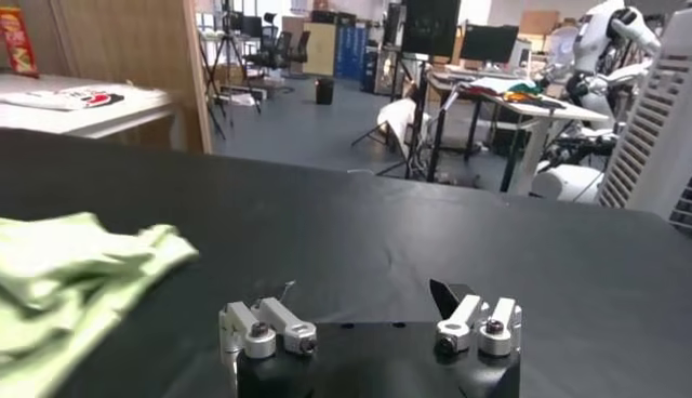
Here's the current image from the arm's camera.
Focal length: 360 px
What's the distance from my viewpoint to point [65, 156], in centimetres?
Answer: It's about 59.9 centimetres away.
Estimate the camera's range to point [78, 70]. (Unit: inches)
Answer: I'd say 54.8 inches.
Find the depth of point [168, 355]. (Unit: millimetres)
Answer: It's about 271 millimetres away.
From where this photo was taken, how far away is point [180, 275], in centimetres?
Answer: Roughly 35.5 centimetres.
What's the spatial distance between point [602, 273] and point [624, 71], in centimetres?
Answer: Best guess: 226.9 centimetres.
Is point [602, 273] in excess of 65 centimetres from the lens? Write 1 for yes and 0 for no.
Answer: 0
